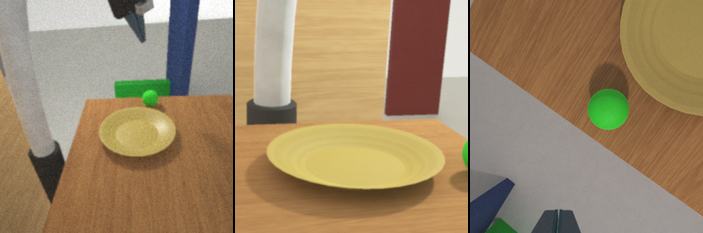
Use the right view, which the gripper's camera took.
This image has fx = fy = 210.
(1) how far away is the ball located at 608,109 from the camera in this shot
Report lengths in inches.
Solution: Measured from the camera, the ball located at 608,109 is 10.5 in away.
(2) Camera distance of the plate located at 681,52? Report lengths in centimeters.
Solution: The plate located at 681,52 lies at roughly 29.1 cm from the camera.
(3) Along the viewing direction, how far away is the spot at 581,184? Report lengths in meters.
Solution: In camera coordinates, the spot at 581,184 has a depth of 1.241 m.
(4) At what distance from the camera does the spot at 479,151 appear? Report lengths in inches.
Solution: The spot at 479,151 sits 54.2 in from the camera.
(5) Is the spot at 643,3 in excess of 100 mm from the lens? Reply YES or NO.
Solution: YES.
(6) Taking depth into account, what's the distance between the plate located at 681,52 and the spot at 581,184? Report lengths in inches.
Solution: The actual distance between the plate located at 681,52 and the spot at 581,184 is close to 42.4 in.
